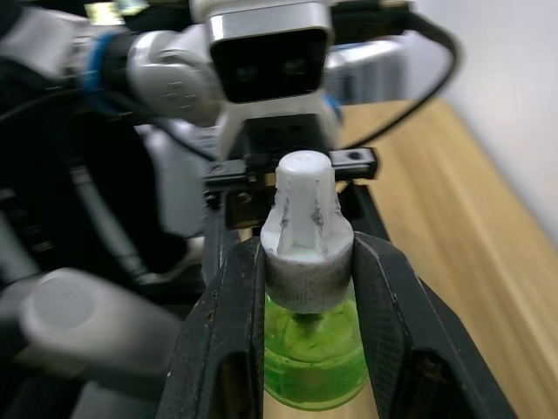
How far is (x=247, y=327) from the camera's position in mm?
63

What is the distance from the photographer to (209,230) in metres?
0.14

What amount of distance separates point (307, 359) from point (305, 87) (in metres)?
0.11

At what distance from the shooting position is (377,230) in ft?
0.44

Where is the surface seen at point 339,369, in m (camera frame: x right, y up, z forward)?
(0.019, -0.049, 0.104)

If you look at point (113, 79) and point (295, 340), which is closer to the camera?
point (295, 340)

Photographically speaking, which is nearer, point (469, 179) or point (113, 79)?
point (113, 79)

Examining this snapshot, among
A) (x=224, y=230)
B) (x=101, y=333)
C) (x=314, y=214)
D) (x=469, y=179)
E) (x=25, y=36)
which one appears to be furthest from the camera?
(x=469, y=179)

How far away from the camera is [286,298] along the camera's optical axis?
9.3 cm

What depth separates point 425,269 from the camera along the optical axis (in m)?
0.36

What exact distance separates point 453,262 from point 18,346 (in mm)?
438

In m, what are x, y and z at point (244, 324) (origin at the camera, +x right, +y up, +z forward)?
(-0.006, -0.021, 0.063)

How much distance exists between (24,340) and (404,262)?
14.49 inches

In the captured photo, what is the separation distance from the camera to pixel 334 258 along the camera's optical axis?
8.7 cm

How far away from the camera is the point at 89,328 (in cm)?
32.4

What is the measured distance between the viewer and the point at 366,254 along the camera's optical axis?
8.4 cm

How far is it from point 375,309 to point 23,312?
0.36 meters

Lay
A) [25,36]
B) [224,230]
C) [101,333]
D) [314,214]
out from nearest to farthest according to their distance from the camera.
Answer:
[314,214]
[224,230]
[25,36]
[101,333]

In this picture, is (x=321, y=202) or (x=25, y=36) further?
(x=25, y=36)

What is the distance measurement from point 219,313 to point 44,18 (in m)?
0.28

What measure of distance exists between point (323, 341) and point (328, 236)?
0.04m

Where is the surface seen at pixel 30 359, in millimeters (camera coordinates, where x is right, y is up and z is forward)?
(-237, -142, 320)

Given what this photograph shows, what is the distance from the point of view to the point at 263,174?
0.14 meters
